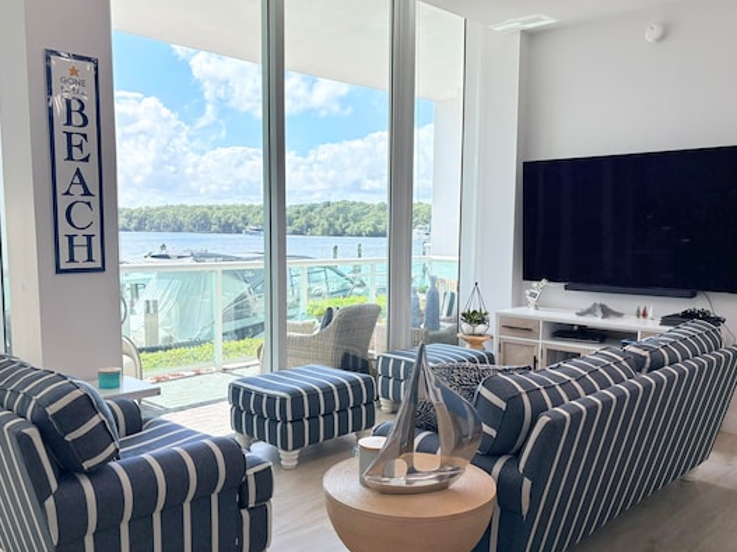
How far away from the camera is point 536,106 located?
531cm

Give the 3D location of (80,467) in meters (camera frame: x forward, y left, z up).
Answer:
(1.88, 0.84, -0.56)

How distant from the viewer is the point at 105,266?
3.33m

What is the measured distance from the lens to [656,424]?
2.59 meters

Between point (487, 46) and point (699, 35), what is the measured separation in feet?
5.27

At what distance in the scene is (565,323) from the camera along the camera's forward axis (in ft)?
15.7

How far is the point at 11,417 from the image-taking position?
1862mm

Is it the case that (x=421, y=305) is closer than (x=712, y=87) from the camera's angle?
No

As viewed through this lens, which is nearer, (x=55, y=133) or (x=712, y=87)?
(x=55, y=133)

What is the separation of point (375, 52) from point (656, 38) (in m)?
1.97

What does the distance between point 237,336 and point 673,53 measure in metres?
3.54

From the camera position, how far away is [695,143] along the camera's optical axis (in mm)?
4506

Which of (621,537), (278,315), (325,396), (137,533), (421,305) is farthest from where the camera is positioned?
(421,305)

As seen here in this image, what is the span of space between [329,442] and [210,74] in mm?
2382

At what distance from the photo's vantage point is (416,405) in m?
1.87

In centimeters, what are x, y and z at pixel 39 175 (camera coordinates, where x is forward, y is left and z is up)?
(308, 156, 48)

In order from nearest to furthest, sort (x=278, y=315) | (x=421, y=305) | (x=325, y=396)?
1. (x=325, y=396)
2. (x=278, y=315)
3. (x=421, y=305)

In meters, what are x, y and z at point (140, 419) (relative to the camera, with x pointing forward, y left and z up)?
(2.73, 0.97, -0.61)

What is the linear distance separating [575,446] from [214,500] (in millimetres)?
1219

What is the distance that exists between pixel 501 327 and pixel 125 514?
363 cm

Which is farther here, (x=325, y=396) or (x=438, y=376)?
(x=325, y=396)

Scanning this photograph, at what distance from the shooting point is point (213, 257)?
13.6 ft

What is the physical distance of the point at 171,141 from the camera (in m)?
3.90
